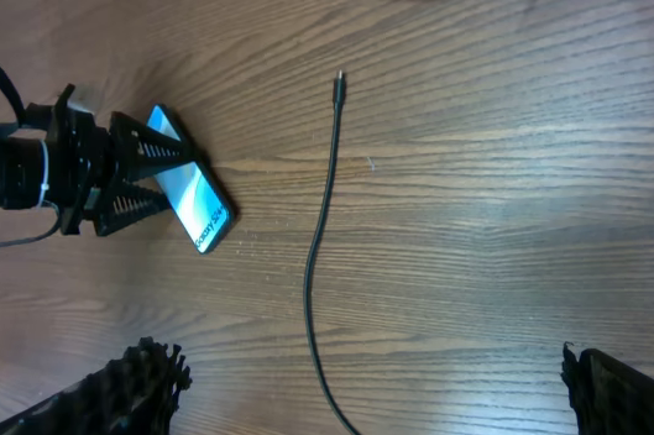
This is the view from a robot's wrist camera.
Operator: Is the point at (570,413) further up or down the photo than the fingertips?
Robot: Down.
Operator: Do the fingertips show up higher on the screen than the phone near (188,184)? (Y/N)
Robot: N.
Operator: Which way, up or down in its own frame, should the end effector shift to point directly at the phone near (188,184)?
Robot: Down.
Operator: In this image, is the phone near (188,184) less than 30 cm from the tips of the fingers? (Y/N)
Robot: N.
